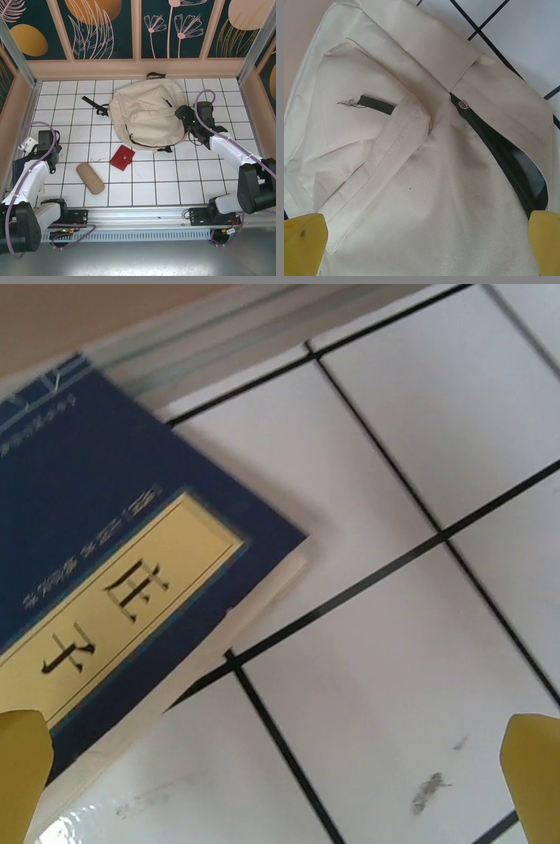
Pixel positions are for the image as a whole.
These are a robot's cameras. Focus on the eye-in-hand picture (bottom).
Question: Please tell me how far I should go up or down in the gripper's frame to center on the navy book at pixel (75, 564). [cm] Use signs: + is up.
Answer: +0.6

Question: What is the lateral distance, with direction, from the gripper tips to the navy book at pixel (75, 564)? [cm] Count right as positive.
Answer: -6.6

